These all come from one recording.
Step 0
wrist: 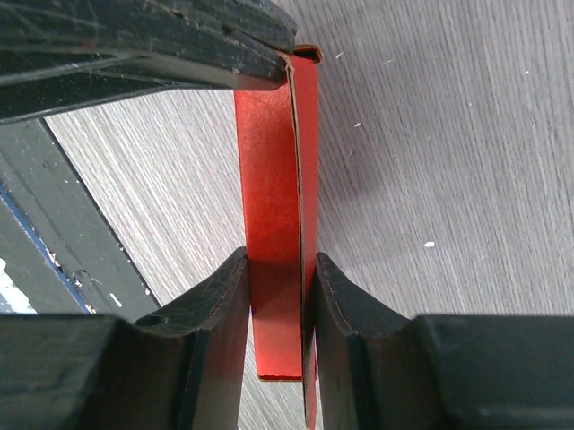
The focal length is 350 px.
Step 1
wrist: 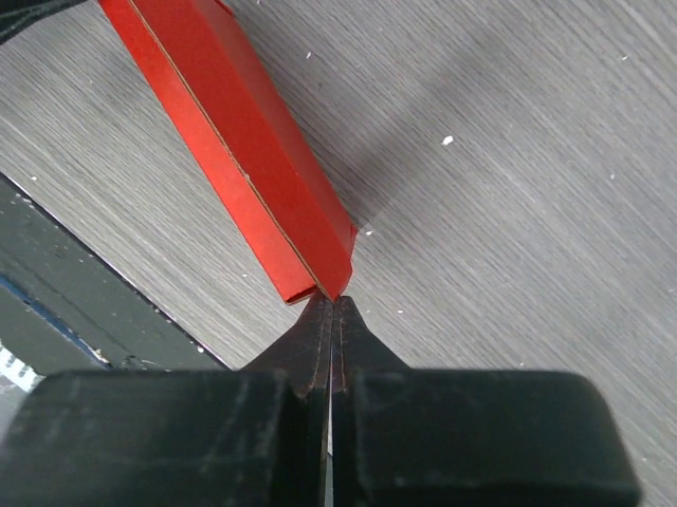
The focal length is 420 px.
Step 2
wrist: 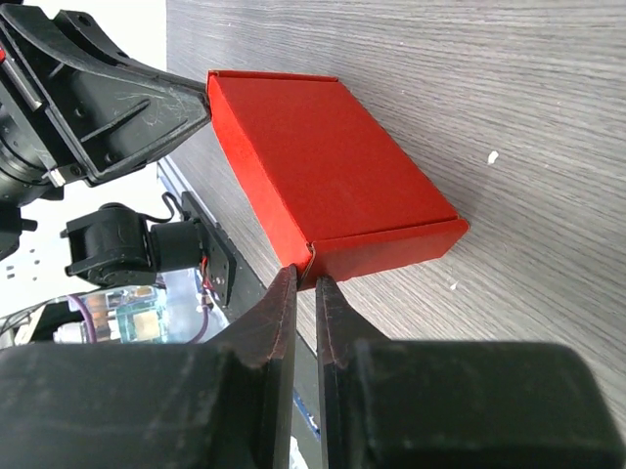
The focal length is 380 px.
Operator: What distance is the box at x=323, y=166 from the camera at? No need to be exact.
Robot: Around 7 inches
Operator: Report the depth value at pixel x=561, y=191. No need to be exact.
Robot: Around 5 inches
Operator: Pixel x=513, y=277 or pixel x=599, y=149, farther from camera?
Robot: Pixel x=513, y=277
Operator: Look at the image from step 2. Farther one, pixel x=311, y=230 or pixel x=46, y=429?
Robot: Pixel x=311, y=230
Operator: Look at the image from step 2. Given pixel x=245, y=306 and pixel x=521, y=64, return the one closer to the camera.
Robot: Pixel x=521, y=64
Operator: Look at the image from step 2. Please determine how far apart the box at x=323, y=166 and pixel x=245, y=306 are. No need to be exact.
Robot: Around 11 inches
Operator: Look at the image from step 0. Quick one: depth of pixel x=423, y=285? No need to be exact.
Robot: Around 8 inches
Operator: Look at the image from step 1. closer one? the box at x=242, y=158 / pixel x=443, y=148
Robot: The box at x=242, y=158
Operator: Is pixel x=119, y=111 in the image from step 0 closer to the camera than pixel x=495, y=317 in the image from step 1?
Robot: Yes
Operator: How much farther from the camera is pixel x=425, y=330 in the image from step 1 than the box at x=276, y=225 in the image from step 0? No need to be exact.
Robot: 5 inches
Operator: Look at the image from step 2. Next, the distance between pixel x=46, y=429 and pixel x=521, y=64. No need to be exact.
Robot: Around 6 inches
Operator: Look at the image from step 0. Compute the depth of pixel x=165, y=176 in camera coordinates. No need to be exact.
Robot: Around 8 inches
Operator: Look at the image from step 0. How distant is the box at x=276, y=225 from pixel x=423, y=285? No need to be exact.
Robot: Around 5 inches
